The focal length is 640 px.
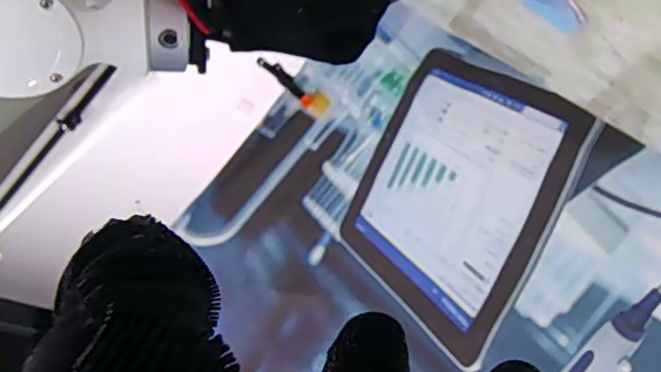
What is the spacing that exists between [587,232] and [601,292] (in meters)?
0.084

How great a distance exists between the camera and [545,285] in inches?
30.02

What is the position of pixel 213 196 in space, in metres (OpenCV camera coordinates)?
(-0.221, 0.025, 1.365)

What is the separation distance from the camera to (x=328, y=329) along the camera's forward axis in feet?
3.279

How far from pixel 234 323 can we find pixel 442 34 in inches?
24.19

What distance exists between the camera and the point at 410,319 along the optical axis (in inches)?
35.18

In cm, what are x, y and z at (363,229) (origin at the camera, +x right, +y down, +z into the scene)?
(5.8, 7.0, 104.4)

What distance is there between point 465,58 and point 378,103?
0.181m

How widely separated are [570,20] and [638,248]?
0.350m

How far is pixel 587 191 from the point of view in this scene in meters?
0.781

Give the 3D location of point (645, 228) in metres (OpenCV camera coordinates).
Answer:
(0.372, 0.048, 0.703)

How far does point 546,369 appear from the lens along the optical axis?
711 millimetres

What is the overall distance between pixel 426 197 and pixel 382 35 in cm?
39.1

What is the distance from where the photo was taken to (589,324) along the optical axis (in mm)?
696

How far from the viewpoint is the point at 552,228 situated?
0.794m

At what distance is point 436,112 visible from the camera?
104.6 cm

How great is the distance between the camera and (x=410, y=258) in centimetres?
94.5

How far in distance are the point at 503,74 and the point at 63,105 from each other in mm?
1033
